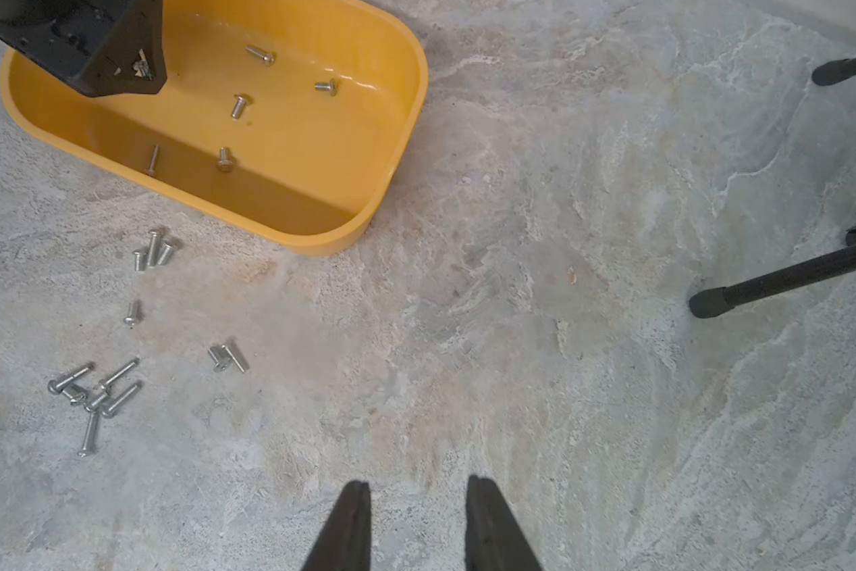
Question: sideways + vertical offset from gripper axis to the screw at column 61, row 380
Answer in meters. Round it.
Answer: Left by 0.23 m / down by 0.11 m

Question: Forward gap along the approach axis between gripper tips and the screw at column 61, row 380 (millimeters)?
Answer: 156 mm

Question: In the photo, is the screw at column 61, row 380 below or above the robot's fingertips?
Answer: Above

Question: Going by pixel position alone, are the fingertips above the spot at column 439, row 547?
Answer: Yes

